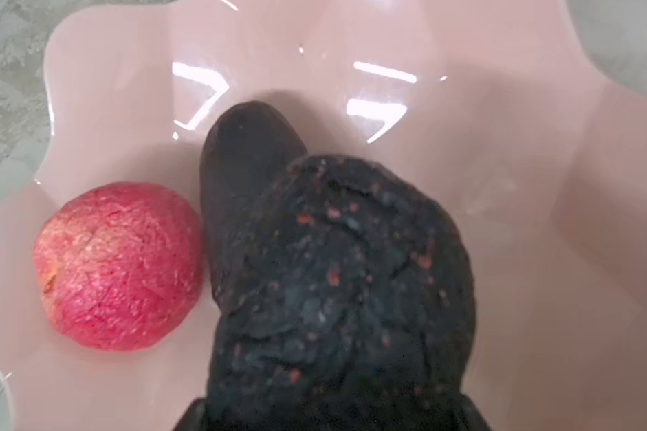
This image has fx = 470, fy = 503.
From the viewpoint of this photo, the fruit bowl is 195 millimetres away.
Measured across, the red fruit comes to 55 millimetres.
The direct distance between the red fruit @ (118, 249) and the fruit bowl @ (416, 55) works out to 133 millimetres.
